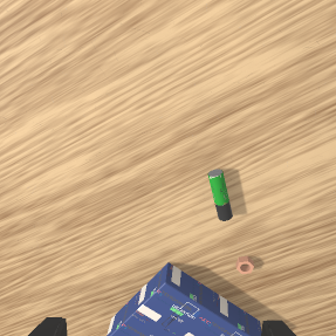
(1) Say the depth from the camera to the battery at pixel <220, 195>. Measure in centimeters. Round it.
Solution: 36 cm.
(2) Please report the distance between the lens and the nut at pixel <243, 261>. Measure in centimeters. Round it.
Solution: 40 cm.
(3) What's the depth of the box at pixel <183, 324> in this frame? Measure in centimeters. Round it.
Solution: 42 cm.
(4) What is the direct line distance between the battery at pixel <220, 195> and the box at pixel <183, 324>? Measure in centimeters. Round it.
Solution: 16 cm.
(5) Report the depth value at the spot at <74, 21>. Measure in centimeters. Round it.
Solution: 31 cm.
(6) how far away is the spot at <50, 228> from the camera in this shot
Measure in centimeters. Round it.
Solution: 41 cm.
